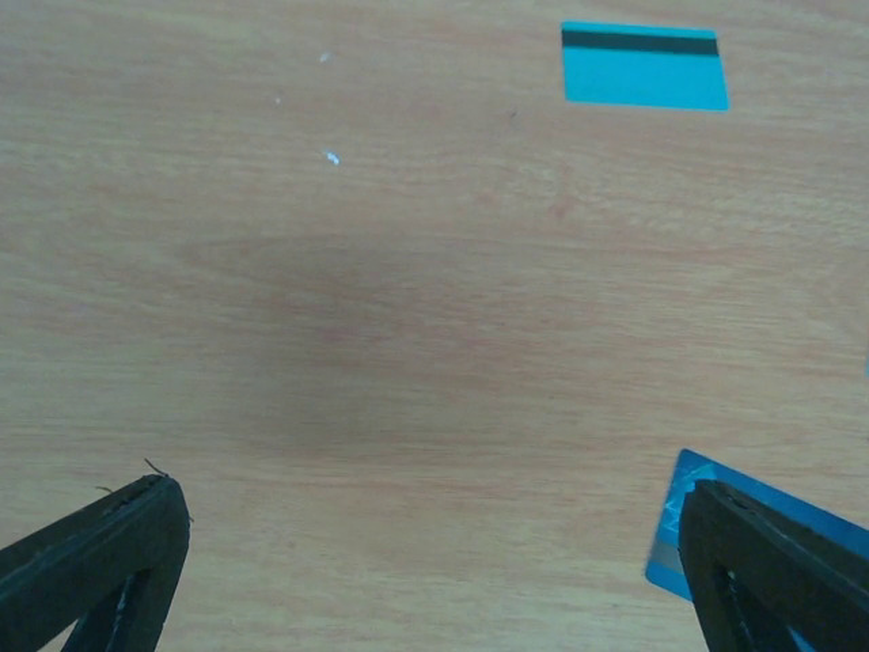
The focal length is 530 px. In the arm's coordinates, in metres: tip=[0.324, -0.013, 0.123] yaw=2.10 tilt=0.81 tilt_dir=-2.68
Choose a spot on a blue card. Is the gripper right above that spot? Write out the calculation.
Blue card: pixel (617, 64)
Going straight down, the gripper lands at: (414, 516)
Gap right in the image ≈ 0.103 m
Gap up in the image ≈ 0.226 m
Image right, in the arm's axes = (cos(yaw), sin(yaw)) = (cos(2.10), sin(2.10)) = (-0.505, 0.863)
Image up, in the arm's axes = (-sin(yaw), cos(yaw)) = (-0.863, -0.505)
Move = gap right · image right + gap up · image up = 0.103 · (-0.505, 0.863) + 0.226 · (-0.863, -0.505) = (-0.247, -0.025) m
Goal = tip + move = (0.324, -0.013) + (-0.247, -0.025) = (0.077, -0.038) m
Length of the move = √((-0.247)² + (-0.025)²) = 0.248 m
Lined up (within 0.02 m)? 0.248 ≥ 0.02, so no
